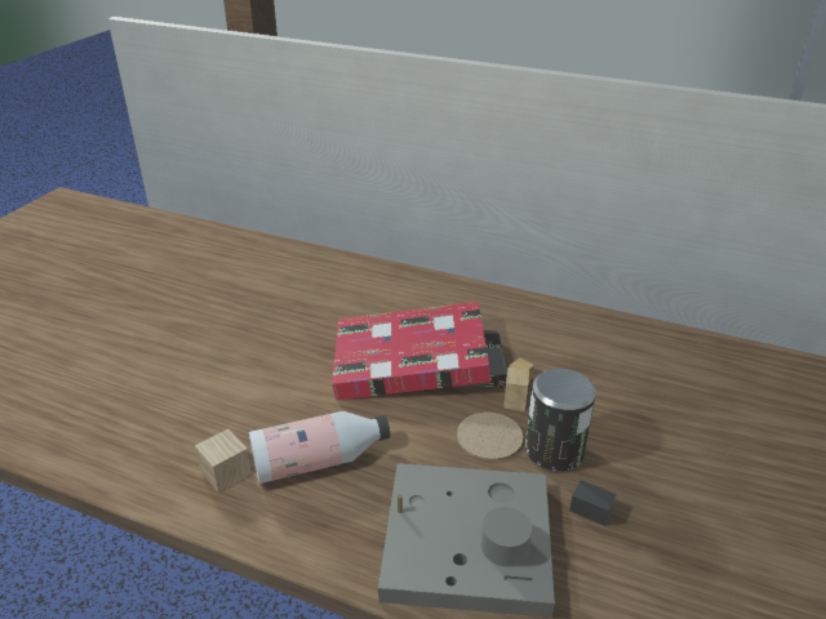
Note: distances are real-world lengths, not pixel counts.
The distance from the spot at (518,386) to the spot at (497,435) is 7.2 centimetres.
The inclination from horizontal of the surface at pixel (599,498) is 1°.
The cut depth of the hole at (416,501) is 0.3 centimetres.
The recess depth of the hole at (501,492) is 0.5 centimetres.
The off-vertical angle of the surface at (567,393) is 90°.
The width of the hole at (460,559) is 1.5 centimetres.
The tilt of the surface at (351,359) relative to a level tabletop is 8°.
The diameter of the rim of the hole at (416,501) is 1.8 centimetres.
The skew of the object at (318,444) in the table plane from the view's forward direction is 71°.
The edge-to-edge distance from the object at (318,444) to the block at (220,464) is 0.6 centimetres.
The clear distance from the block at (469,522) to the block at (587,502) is 2.8 centimetres.
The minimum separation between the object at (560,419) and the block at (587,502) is 3.5 centimetres.
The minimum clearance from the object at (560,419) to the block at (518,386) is 4.5 centimetres.
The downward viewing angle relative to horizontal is 34°.
